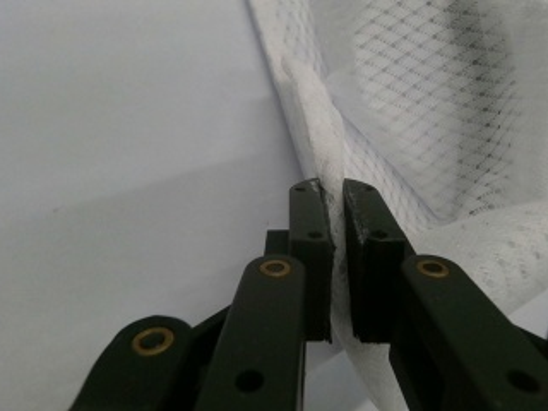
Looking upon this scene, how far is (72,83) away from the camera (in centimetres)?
14.0

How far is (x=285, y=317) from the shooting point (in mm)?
61

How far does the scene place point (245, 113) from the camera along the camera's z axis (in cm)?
15.5

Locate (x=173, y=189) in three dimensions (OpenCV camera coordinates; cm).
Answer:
(-3.6, -0.6, 13.6)

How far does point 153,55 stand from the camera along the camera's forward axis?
0.501 ft

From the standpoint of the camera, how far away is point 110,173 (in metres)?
0.132

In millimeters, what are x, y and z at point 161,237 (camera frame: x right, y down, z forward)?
(-38, 11, 129)

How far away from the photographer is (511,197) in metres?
0.177

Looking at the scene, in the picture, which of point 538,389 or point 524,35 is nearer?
point 538,389

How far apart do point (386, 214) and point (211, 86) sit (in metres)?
0.098

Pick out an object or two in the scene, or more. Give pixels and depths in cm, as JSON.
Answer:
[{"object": "cloth", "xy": [446, 129], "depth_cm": 18.3}]

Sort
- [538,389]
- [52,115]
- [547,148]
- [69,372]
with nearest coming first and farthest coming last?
[538,389]
[69,372]
[52,115]
[547,148]

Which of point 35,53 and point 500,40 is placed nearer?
point 35,53

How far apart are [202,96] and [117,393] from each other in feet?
0.403

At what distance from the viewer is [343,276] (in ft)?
0.319

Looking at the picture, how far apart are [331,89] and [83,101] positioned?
102 millimetres

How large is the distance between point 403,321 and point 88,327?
93 mm

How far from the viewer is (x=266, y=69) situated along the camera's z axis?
166 mm
